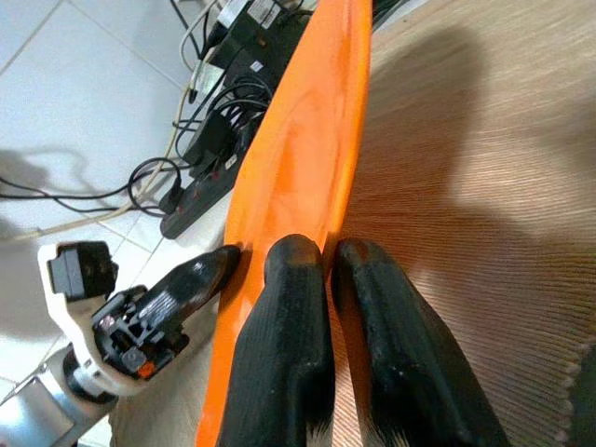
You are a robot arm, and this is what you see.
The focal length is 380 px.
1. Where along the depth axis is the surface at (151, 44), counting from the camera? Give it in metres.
About 0.658 m.
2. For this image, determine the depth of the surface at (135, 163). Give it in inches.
About 26.2 in.
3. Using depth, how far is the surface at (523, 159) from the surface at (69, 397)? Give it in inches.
About 11.9 in.
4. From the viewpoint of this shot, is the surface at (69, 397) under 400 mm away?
Yes.
